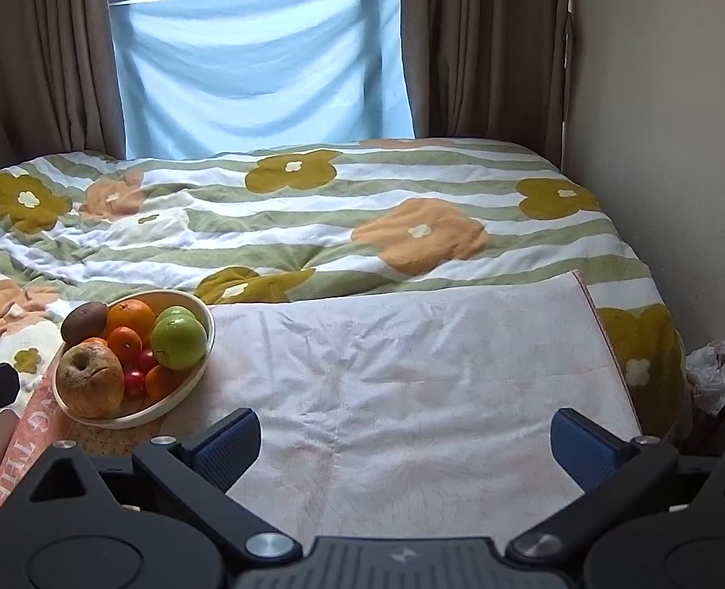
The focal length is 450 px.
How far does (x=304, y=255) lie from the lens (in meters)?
0.964

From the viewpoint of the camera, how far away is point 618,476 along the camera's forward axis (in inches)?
2.75

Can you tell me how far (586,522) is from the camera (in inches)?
2.29

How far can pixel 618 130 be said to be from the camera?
3.524 ft

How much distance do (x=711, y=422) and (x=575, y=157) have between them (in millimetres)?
1024

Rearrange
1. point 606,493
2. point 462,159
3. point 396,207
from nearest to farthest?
point 606,493
point 396,207
point 462,159

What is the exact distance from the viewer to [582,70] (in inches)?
47.77

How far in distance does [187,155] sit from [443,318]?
1538 mm

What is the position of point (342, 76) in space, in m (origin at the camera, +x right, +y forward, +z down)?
(-0.085, 1.555, -0.804)

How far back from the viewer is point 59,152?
1436 mm

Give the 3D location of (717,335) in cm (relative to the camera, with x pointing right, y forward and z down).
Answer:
(75.5, 75.6, 8.4)

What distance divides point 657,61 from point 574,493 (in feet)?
3.423

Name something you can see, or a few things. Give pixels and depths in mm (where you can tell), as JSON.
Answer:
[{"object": "bowl", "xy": [185, 385], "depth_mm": 402}, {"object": "bed", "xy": [396, 288]}]

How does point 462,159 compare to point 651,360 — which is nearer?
point 651,360

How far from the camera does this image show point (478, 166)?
124.5 cm

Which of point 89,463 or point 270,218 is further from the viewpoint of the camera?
point 270,218

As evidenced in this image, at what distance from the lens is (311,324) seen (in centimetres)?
50.4

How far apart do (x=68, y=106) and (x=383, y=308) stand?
158.1cm
